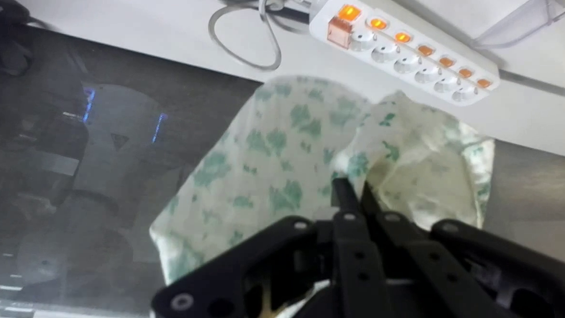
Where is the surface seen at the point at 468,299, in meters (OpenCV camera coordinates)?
(0.042, 0.032, 0.078)

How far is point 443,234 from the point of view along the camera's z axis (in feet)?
0.38

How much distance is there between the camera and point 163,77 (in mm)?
630

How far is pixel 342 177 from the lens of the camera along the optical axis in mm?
166

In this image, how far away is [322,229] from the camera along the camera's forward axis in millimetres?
127

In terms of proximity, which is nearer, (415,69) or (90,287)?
(415,69)

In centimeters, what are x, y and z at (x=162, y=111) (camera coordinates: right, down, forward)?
(-21.2, -8.4, 62.8)

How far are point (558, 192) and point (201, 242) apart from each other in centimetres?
92.5

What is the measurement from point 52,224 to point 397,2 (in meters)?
0.61

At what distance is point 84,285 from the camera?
0.58 m

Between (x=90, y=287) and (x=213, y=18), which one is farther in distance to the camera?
(x=90, y=287)

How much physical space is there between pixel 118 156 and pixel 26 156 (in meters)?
0.13

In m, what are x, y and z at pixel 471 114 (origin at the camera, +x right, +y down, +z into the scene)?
(0.366, -0.086, 0.678)

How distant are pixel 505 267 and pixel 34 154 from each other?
0.66m

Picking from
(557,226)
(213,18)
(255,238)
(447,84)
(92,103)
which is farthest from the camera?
(557,226)

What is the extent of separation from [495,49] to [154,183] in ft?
1.87

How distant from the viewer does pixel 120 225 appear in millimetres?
586

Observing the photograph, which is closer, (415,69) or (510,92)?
(415,69)

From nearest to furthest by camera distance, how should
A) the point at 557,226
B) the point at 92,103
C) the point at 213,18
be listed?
the point at 213,18 < the point at 92,103 < the point at 557,226

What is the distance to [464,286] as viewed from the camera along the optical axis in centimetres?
8.4

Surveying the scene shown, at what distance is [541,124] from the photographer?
687 millimetres

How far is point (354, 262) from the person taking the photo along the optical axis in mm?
94

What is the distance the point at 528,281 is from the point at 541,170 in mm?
874
